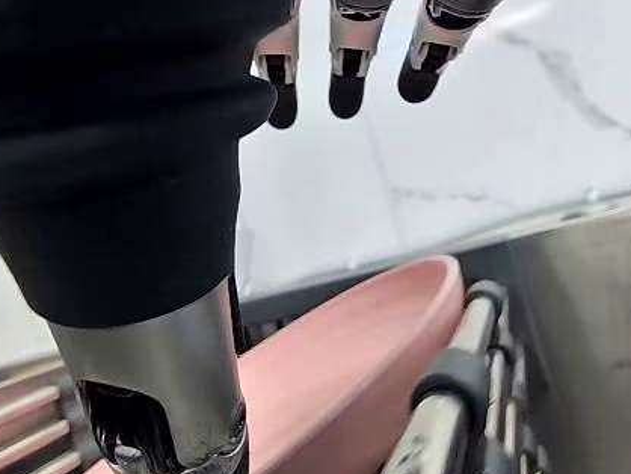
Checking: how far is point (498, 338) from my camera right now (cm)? It's 12.0 cm away.
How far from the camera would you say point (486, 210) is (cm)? Roughly 42.0 cm from the viewpoint.
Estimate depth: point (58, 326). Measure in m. About 0.058 m from the camera.
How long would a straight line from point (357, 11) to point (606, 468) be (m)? Estimated: 0.155 m.
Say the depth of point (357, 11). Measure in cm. 13.6 cm, roughly.
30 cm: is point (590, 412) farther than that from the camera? No
